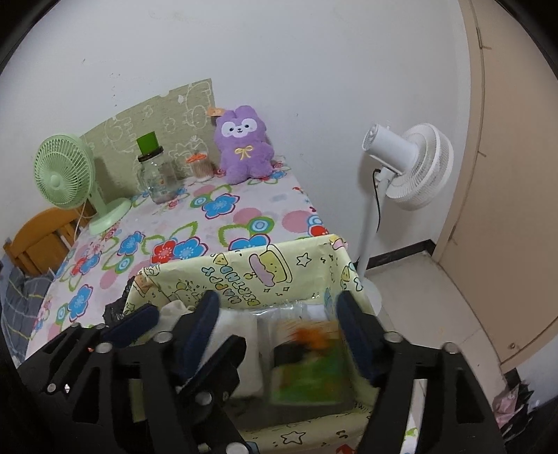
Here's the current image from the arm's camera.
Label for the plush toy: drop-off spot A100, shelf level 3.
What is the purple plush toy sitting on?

The table with the flowery cover

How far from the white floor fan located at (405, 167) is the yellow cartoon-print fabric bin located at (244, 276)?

56.5 cm

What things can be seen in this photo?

A green fan, a white fan, a clear jar with a green top, a purple plush toy, a table with a floral cover, a wooden chair, a door and a printed bin with items inside.

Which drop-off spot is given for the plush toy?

A100

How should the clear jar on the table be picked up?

Grip its body gently and keep it upright

